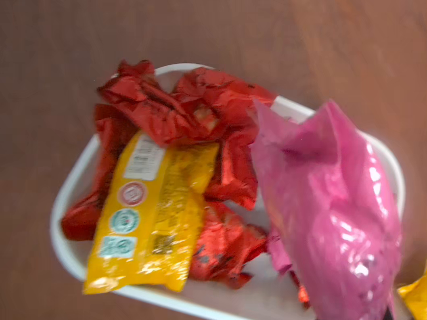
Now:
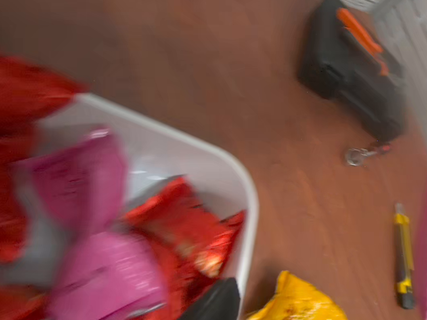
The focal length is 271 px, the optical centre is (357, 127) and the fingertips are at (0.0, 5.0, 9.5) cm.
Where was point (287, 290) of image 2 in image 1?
out of view
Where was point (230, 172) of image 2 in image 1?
[382, 159]
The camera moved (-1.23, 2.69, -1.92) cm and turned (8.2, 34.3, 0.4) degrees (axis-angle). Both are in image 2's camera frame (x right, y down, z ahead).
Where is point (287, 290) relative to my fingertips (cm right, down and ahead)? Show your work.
In image 1: out of view, so can't triangulate
Depth: about 27.1 cm
Right of the camera: about -7.0 cm
Down from the camera: about 15.2 cm
From the fingertips = (right, down, depth) - fingertips = (-7.0, 15.2, 27.1) - (0.0, 5.0, 9.5) = (-7.0, 10.2, 17.6) cm
Between the fingers? no
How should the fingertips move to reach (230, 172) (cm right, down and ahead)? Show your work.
In image 1: (382, 159)
Lens distortion: small
Corrected for the turn = (382, 159) rotated by (-8.2, -34.3, -0.4) degrees = (205, 208)
Disparity in y = 208 - 172 = 36 px
Pixels from centre = 208 - 127 = 81 px
Depth = (focal length * move down - pixels from centre * move ahead) / disparity = (271 * 2.69 - 81 * (-1.92)) / 36 = (728.99 - (-155.52)) / 36 = 884.51 / 36 = 24.6 cm
Right of the camera: about -11.5 cm
Down from the camera: about 3.8 cm
From the fingertips = (right, down, depth) - fingertips = (-11.5, 3.8, 24.6) - (0.0, 5.0, 9.5) = (-11.5, -1.2, 15.1) cm
Between the fingers? no
